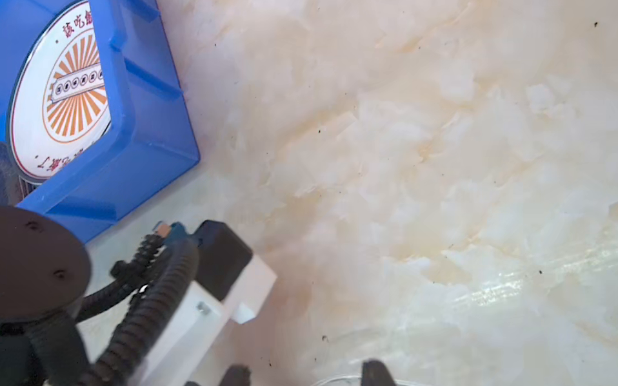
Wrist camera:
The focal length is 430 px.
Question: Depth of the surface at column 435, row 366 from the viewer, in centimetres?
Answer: 26.4 centimetres

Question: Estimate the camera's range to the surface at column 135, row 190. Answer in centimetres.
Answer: 36.4 centimetres

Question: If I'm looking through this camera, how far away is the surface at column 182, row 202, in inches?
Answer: 14.7 inches

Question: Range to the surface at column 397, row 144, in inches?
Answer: 11.5 inches

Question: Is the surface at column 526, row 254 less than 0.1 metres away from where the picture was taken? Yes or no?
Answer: no

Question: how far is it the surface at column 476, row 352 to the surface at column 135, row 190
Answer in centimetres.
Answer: 27.7 centimetres

